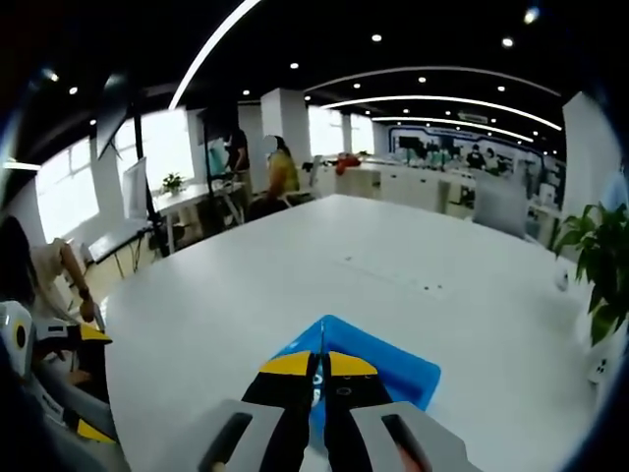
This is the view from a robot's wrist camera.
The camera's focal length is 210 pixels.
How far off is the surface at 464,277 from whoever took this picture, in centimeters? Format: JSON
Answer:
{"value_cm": 39.1}
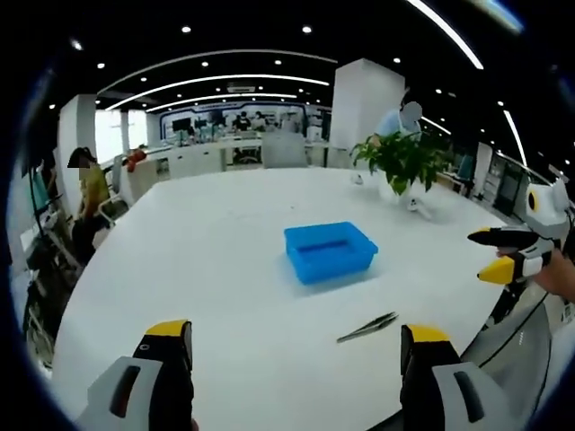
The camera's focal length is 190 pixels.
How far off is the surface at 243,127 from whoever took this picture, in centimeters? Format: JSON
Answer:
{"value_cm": 459.1}
